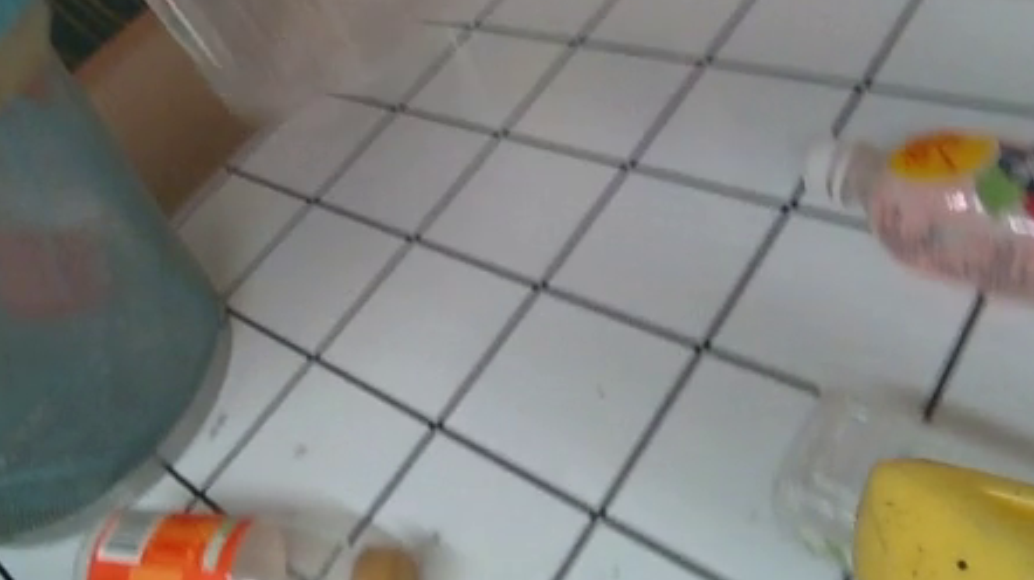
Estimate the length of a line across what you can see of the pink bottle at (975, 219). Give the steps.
Actual span ~ 6.1 cm
Opposite edges: (959, 279), (997, 142)
Apparent span = sqrt((997 - 959)**2 + (279 - 142)**2) = 142 px
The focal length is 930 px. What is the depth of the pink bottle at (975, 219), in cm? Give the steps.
Depth = focal length * actual span / apparent span = 930 * 6.1 / 142 = 40.0 cm
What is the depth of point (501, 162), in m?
0.612
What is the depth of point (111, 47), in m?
0.730
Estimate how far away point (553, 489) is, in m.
0.434
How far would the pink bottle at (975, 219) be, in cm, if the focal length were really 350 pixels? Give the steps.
Depth = focal length * actual span / apparent span = 350 * 6.1 / 142 = 15.0 cm
